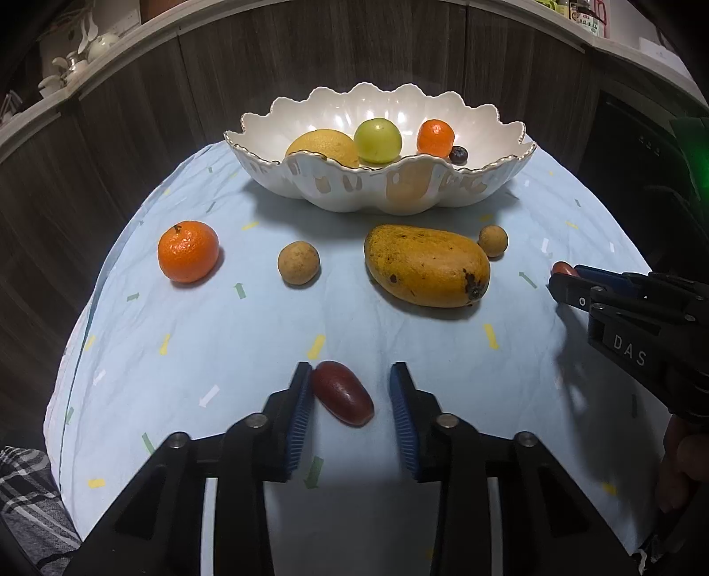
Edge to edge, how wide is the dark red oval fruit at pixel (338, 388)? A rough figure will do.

2 centimetres

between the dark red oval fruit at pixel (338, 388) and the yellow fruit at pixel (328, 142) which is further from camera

the yellow fruit

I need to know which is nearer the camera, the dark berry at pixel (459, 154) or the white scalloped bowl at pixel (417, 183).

the white scalloped bowl

